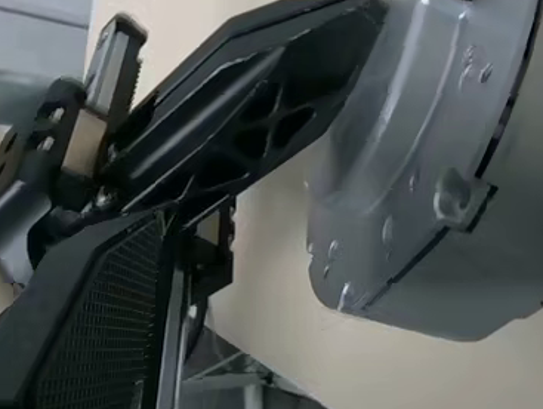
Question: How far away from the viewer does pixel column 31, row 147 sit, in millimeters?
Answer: 132 mm from the camera.

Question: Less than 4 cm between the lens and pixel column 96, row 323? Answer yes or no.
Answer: no

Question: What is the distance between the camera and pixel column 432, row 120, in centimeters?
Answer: Depth: 8.6 cm.

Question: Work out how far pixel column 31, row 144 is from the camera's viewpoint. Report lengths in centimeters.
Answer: Its depth is about 13.3 cm.

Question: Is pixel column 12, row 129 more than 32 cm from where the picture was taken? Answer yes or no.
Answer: no

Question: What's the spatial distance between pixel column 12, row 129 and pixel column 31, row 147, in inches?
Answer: Best guess: 0.9 in.

